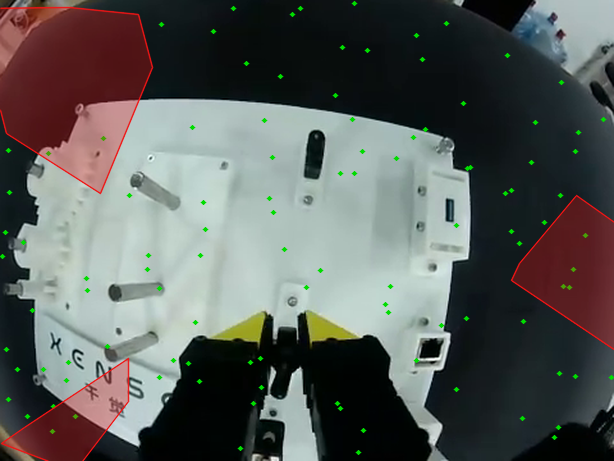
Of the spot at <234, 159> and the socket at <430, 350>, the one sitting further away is the spot at <234, 159>.
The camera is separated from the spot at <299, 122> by 15.5 cm.
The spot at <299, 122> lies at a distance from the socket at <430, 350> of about 14.9 cm.
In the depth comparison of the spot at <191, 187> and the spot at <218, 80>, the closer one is the spot at <191, 187>.
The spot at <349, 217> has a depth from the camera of 14.7 cm.
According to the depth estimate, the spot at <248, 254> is 14.2 cm from the camera.
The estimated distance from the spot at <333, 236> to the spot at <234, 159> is 7.1 cm.
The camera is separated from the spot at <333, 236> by 14.5 cm.
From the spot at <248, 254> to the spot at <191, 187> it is 5.1 cm.
